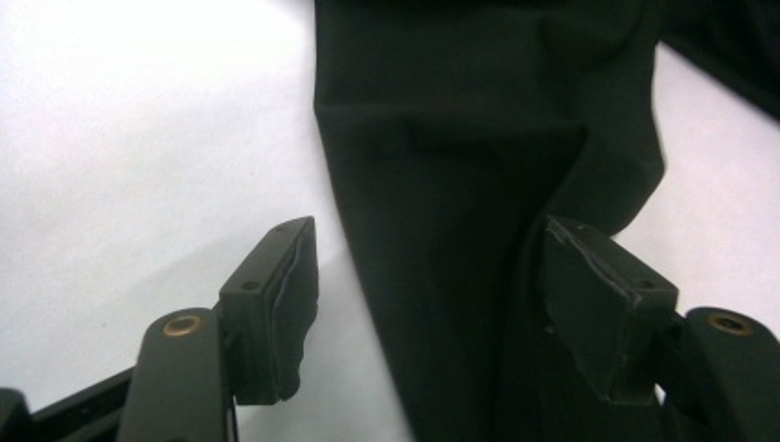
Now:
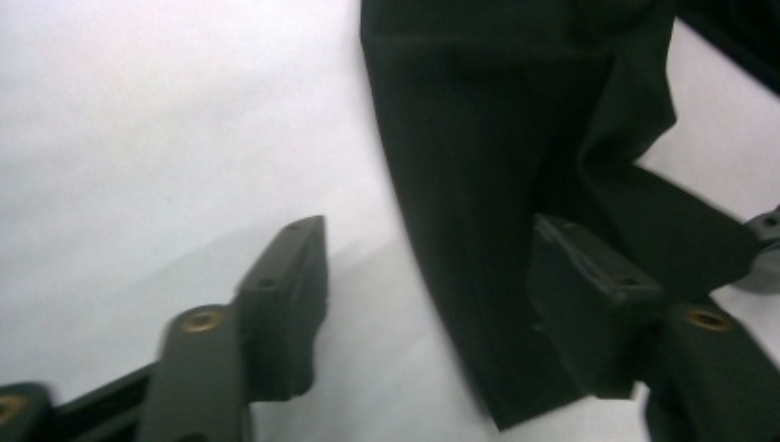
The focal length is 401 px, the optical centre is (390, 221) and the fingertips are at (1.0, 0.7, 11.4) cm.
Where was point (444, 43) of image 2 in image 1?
[400, 114]
